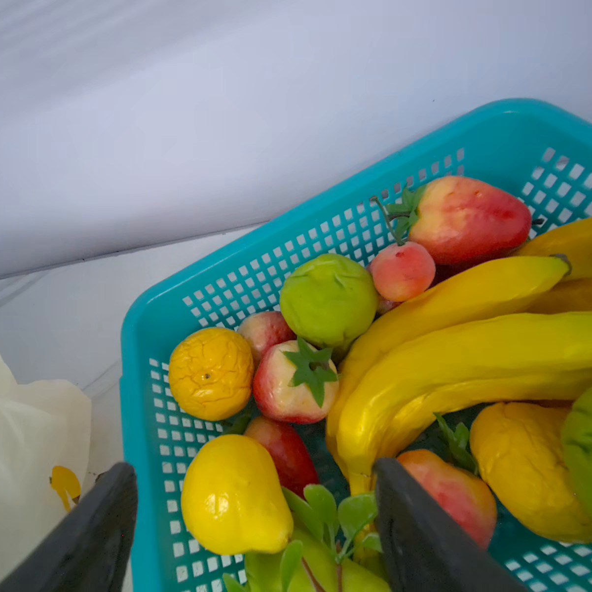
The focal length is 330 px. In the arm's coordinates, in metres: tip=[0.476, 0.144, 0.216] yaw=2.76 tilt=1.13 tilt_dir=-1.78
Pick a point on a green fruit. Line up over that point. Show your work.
Green fruit: at (330, 294)
Spot straight below the gripper: (320, 508)
Offset right in the image ≈ 0.025 m
Offset up in the image ≈ 0.121 m
Image right, in the arm's axes = (cos(yaw), sin(yaw)) = (cos(2.76), sin(2.76)) = (-0.928, 0.372)
Image up, in the arm's axes = (-sin(yaw), cos(yaw)) = (-0.372, -0.928)
Move = offset right × image right + offset up × image up = 0.025 × (-0.928, 0.372) + 0.121 × (-0.372, -0.928) = (-0.068, -0.103) m
New position = tip + move = (0.476, 0.144) + (-0.068, -0.103) = (0.408, 0.041) m
Distance to move = √((-0.068)² + (-0.103)²) = 0.123 m
Lined up to begin with (within 0.02 m)? 0.123 ≥ 0.02, so no
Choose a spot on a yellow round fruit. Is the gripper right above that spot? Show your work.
Yellow round fruit: at (517, 430)
Spot straight below the gripper: (320, 508)
Offset right in the image ≈ 0.110 m
Offset up in the image ≈ 0.032 m
Image right, in the arm's axes = (cos(yaw), sin(yaw)) = (cos(2.76), sin(2.76)) = (-0.928, 0.372)
Image up, in the arm's axes = (-sin(yaw), cos(yaw)) = (-0.372, -0.928)
Move = offset right × image right + offset up × image up = 0.110 × (-0.928, 0.372) + 0.032 × (-0.372, -0.928) = (-0.114, 0.011) m
New position = tip + move = (0.476, 0.144) + (-0.114, 0.011) = (0.362, 0.155) m
Distance to move = √((-0.114)² + 0.011²) = 0.115 m
Lined up (within 0.02 m)? 0.115 ≥ 0.02, so no
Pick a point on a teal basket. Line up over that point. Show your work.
Teal basket: at (570, 165)
Spot straight below the gripper: (320, 508)
Offset right in the image ≈ 0.194 m
Offset up in the image ≈ 0.175 m
Image right, in the arm's axes = (cos(yaw), sin(yaw)) = (cos(2.76), sin(2.76)) = (-0.928, 0.372)
Image up, in the arm's axes = (-sin(yaw), cos(yaw)) = (-0.372, -0.928)
Move = offset right × image right + offset up × image up = 0.194 × (-0.928, 0.372) + 0.175 × (-0.372, -0.928) = (-0.245, -0.090) m
New position = tip + move = (0.476, 0.144) + (-0.245, -0.090) = (0.231, 0.054) m
Distance to move = √((-0.245)² + (-0.090)²) = 0.261 m
Lined up to begin with (within 0.02 m)? 0.261 ≥ 0.02, so no
